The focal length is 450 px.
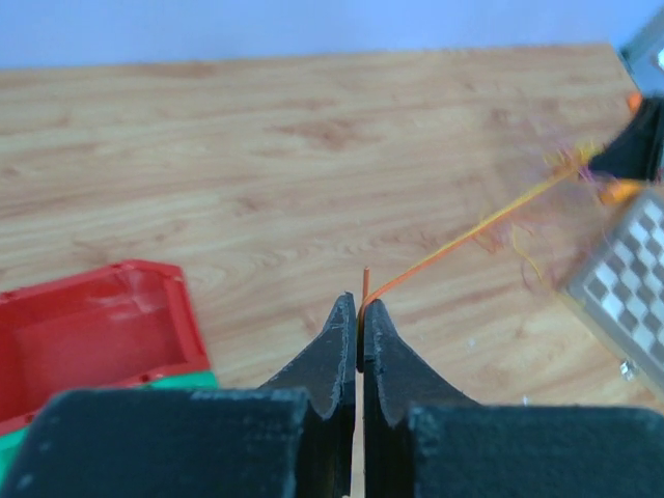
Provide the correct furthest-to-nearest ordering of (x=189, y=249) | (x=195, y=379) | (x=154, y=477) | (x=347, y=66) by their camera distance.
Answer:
(x=347, y=66) → (x=189, y=249) → (x=195, y=379) → (x=154, y=477)

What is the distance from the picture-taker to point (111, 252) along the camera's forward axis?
53.0 centimetres

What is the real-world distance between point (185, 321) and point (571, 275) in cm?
54.2

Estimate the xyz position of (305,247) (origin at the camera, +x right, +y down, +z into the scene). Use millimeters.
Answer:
(-33, -2, 581)

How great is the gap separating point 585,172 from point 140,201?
560mm

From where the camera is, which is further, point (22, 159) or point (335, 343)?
point (22, 159)

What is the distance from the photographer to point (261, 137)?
0.633 meters

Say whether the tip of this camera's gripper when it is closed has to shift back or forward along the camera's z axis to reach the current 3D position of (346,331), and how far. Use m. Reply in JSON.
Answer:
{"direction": "back", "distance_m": 0.040}

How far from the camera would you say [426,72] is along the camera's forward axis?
29.66 inches

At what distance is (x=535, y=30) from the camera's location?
0.809 m

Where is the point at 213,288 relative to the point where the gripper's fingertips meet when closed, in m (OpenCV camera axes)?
(-0.148, 0.028, 0.388)

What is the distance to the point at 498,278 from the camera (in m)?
0.622

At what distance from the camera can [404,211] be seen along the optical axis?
0.633 meters

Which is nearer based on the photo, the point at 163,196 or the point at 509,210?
the point at 163,196

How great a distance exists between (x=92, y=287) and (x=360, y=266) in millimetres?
303

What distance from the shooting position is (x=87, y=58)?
613 mm

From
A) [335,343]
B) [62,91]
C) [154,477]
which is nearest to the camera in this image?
[154,477]

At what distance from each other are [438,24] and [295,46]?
0.241 metres

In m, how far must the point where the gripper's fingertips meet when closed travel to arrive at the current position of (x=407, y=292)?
0.448

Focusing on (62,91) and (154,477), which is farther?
(62,91)

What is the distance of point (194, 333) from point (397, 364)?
0.424 metres

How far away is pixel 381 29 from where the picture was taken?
27.75 inches

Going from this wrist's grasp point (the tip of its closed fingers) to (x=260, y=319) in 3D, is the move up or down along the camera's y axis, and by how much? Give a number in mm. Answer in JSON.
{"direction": "down", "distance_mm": 64}

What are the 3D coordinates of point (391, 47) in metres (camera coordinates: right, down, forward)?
(0.101, -0.339, 0.748)

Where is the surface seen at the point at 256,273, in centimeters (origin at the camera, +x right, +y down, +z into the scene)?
(-9.0, 3.0, 55.5)

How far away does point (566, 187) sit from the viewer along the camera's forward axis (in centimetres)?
71.8

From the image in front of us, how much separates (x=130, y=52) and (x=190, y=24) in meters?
0.091
